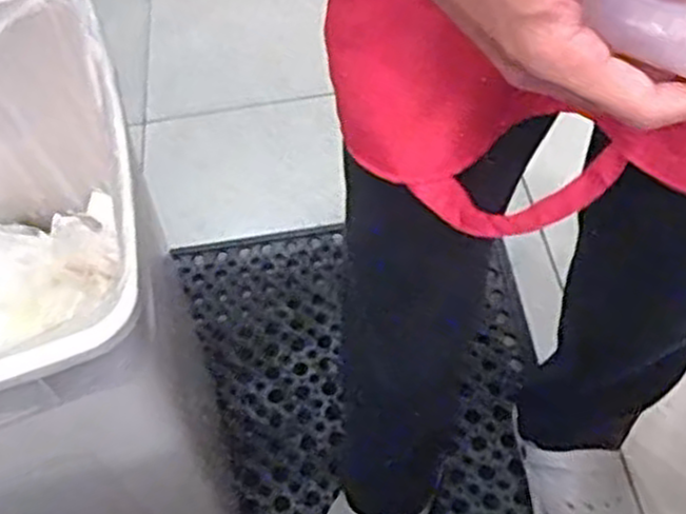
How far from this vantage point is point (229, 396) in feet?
3.728

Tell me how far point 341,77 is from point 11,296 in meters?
0.445

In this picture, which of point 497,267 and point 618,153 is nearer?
point 618,153

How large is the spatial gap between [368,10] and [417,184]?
12.1 cm

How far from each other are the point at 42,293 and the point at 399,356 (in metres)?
0.516

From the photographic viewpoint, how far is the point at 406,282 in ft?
3.991

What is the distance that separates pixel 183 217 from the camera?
139.0cm

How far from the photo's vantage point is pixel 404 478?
1067 mm

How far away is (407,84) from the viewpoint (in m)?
0.488

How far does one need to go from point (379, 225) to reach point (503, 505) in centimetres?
44.5

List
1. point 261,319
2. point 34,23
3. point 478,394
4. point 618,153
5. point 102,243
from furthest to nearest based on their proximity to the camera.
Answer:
point 261,319, point 478,394, point 102,243, point 34,23, point 618,153

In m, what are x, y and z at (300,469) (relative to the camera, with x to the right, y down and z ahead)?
(-0.053, 0.264, 1.078)

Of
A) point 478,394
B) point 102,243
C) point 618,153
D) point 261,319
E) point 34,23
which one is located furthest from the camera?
point 261,319

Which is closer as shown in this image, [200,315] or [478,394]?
[478,394]

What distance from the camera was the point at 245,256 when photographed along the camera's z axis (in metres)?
1.295

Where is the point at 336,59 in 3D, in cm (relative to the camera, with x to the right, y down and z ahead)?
(-0.4, -12.4, 51.4)

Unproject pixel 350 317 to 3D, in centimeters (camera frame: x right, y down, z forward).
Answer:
(1.0, 8.3, 119.2)

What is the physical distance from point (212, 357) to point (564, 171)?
2.108 ft

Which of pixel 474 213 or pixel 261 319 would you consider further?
pixel 261 319

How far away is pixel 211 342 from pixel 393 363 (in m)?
0.265

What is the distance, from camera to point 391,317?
119.0cm

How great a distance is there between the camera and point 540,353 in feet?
3.738

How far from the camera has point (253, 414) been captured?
111.7 centimetres
